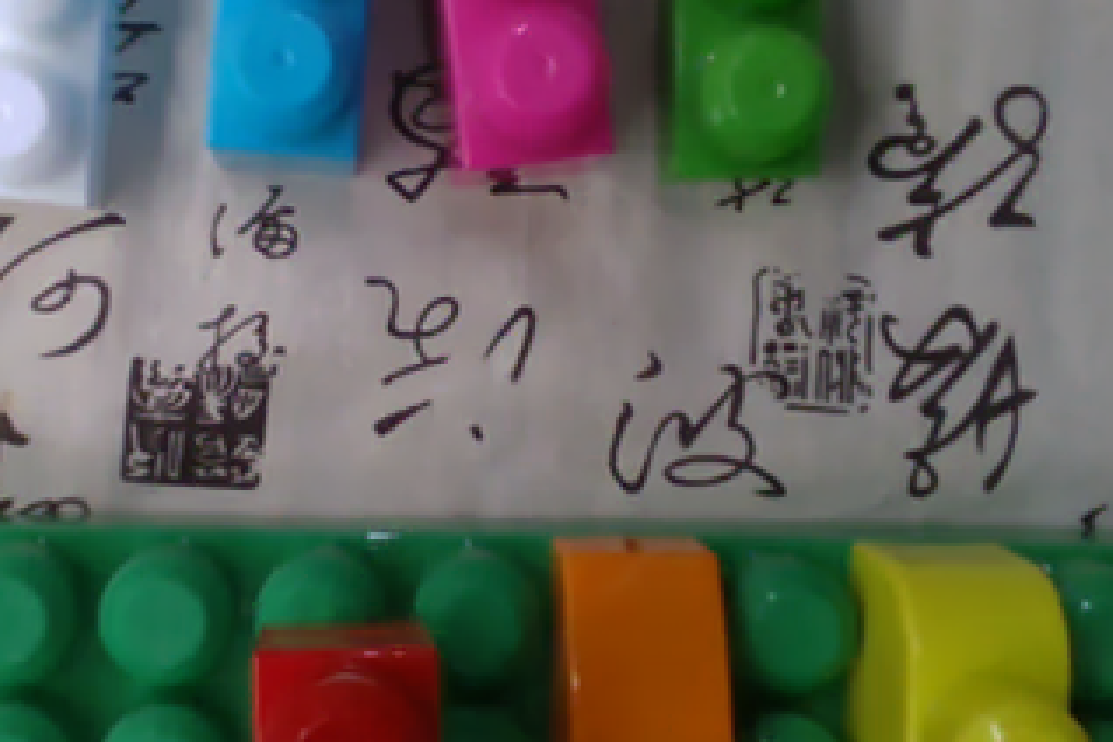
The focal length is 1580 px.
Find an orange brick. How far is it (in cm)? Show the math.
Position in the image: (649, 736)
Endpoints: (558, 707), (729, 707)
Span in the image = 729 - 558 = 171 px
Actual span: about 3.3 cm
Distance = focal length * actual span / span in the image = 1580 * 3.3 / 171 = 30.5 cm
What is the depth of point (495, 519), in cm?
35.3
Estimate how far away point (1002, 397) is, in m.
0.355
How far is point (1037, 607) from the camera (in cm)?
30.3
